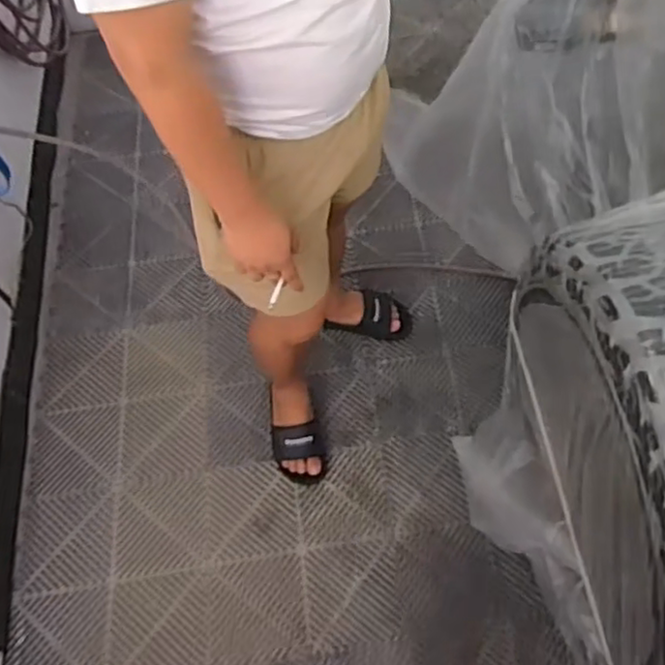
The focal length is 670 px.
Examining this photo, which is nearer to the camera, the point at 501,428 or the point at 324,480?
the point at 501,428

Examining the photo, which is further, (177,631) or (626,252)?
(177,631)

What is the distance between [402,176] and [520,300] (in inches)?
36.90

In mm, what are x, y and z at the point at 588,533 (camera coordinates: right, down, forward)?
(398, 304, 1041)

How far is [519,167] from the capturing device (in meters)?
1.441

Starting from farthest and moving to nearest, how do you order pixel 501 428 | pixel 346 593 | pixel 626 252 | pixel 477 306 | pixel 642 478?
pixel 477 306
pixel 346 593
pixel 501 428
pixel 626 252
pixel 642 478

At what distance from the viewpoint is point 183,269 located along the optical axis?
1.904 meters

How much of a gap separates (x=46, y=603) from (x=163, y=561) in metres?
0.240

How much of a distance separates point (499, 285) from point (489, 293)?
3.9 centimetres

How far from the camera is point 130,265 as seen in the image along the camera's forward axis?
1958 millimetres

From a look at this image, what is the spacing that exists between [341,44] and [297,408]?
96.5cm

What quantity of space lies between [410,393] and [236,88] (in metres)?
1.034

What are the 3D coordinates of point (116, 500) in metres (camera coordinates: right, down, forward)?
(-0.483, 0.373, 1.642)

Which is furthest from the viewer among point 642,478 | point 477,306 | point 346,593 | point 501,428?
point 477,306

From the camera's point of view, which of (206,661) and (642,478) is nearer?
(642,478)

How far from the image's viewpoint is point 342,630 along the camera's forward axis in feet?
4.894

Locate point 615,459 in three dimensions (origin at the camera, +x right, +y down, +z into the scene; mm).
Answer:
(383, 167, 892)

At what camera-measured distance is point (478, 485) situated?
1.454 meters

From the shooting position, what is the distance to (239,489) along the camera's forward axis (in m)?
1.628

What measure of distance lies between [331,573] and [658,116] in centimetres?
115.8

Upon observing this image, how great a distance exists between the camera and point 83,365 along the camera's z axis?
1.833 m

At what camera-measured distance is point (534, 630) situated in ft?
4.658

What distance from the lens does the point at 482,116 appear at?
155.9 centimetres
